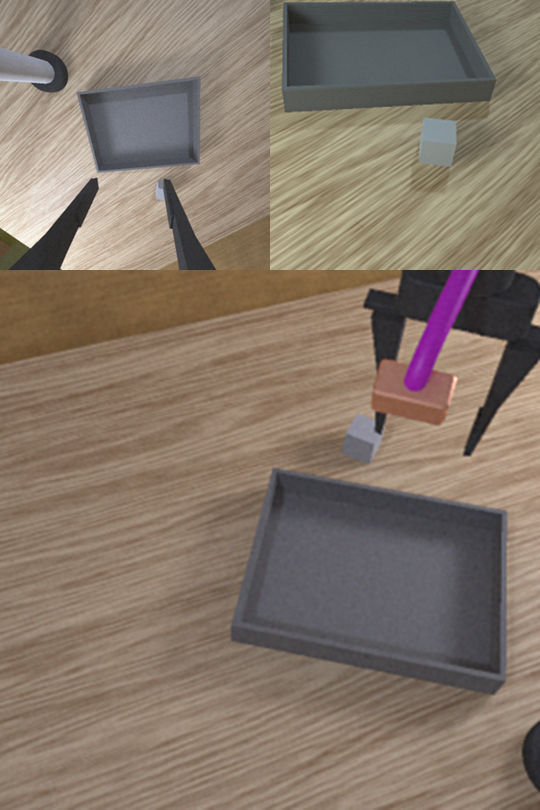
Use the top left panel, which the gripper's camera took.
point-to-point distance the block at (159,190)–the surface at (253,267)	53.2 cm.
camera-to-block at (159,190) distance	36.7 cm.
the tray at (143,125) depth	35.2 cm.
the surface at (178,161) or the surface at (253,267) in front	The surface at (178,161).
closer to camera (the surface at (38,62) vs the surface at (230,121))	The surface at (38,62).
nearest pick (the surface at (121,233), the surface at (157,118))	The surface at (157,118).
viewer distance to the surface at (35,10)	30.7 cm.
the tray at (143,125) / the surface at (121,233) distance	40.8 cm.
